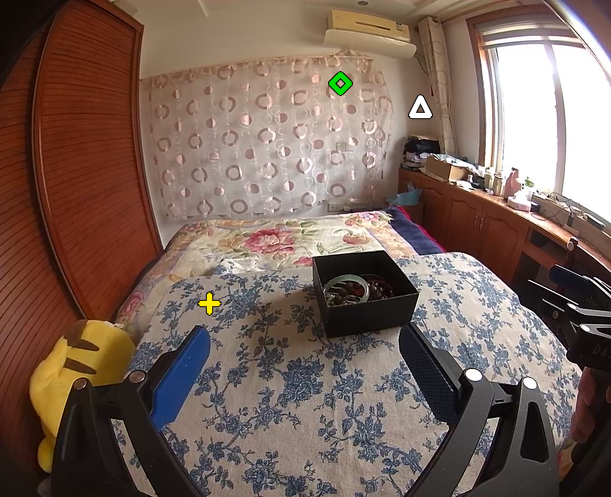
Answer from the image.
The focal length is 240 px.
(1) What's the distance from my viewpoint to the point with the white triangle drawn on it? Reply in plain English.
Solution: The depth is 1826 millimetres.
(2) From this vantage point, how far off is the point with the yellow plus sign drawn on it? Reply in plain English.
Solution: It's 376 millimetres away.
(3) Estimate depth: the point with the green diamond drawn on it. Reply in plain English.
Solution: Roughly 1667 millimetres.
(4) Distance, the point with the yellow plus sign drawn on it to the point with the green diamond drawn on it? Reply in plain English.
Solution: Best guess: 2163 millimetres.
